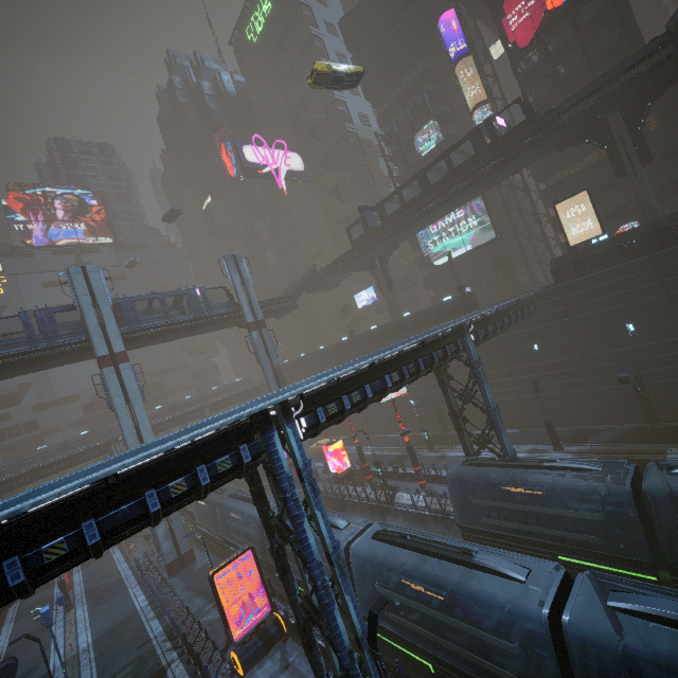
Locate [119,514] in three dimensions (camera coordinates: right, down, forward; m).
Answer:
(-5.43, 4.33, 8.38)

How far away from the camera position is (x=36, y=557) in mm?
7344

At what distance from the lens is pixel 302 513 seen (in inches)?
444

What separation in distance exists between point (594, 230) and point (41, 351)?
167ft

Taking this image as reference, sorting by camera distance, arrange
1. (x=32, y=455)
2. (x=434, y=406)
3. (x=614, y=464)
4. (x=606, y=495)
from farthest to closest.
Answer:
(x=32, y=455) → (x=434, y=406) → (x=614, y=464) → (x=606, y=495)

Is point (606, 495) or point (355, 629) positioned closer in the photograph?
point (355, 629)

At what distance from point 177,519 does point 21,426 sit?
6979cm

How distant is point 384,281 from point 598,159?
2455cm

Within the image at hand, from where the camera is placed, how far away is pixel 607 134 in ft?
85.0

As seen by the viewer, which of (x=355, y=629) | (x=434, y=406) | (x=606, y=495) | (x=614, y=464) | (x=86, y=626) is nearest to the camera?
(x=355, y=629)

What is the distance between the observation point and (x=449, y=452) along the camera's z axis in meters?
32.8

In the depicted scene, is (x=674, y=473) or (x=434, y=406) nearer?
(x=674, y=473)

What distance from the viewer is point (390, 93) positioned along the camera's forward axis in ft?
154

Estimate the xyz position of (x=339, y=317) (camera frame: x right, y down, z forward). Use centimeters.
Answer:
(11, -448, 6994)

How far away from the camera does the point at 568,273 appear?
2717 cm

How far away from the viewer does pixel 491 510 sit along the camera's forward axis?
1936 centimetres

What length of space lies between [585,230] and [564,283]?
12709 mm

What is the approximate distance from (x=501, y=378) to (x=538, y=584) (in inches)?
755

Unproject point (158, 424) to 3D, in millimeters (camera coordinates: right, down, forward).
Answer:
(-28272, 13349, 53062)

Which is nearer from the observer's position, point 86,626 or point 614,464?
point 614,464

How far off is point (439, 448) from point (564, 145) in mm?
29281

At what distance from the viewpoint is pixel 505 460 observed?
1659cm

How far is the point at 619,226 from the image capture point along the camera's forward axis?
31969 millimetres
